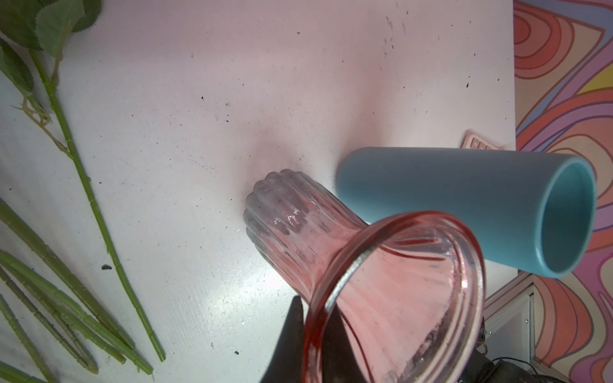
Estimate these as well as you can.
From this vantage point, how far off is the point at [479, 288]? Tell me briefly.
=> 0.110 metres, roughly.
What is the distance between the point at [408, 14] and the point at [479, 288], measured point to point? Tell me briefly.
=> 0.372 metres
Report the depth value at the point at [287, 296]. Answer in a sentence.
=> I'd estimate 0.305 metres.
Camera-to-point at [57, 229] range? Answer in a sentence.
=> The point at [57, 229] sits about 0.208 metres away.
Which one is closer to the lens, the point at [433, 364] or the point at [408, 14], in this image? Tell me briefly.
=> The point at [433, 364], by the look of it.
